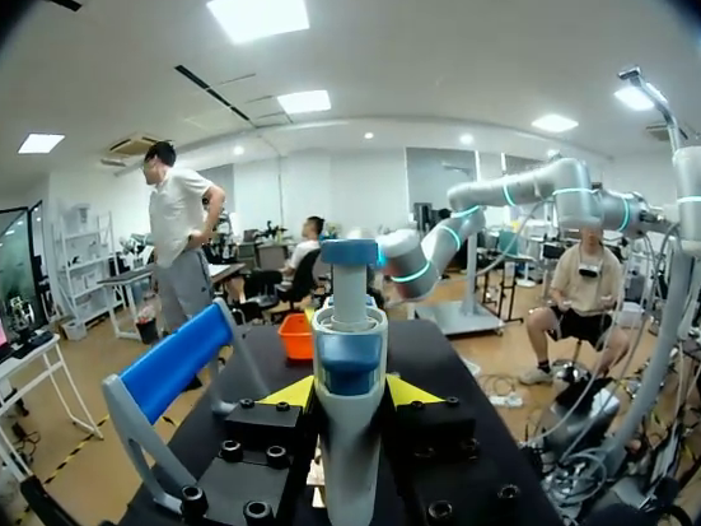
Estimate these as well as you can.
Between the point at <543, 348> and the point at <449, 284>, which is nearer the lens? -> The point at <543, 348>
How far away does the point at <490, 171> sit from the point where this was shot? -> About 17.7 feet
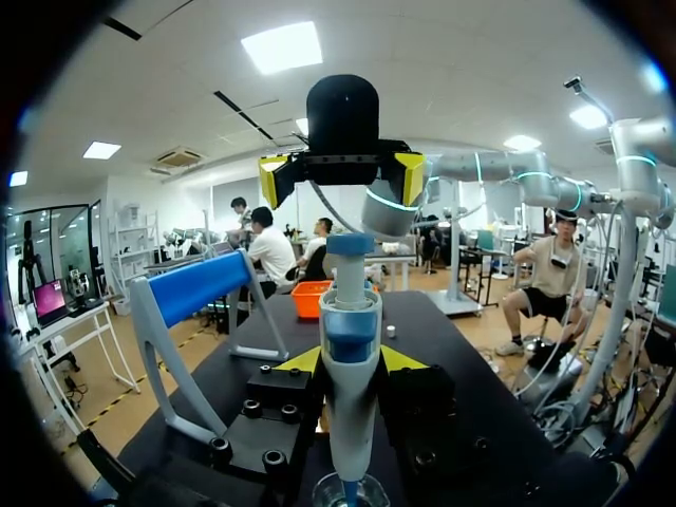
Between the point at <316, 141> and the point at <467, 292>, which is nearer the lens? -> The point at <316, 141>
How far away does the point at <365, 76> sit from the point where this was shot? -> About 5.6 feet
